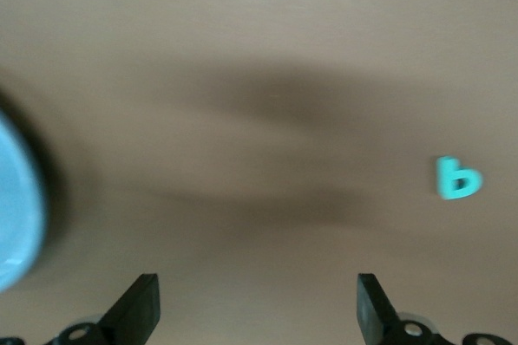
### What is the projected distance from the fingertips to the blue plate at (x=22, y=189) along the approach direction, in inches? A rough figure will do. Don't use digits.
Three inches.

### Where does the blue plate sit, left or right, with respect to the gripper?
Left.

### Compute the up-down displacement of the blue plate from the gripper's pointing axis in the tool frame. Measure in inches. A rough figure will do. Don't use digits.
Up by one inch.

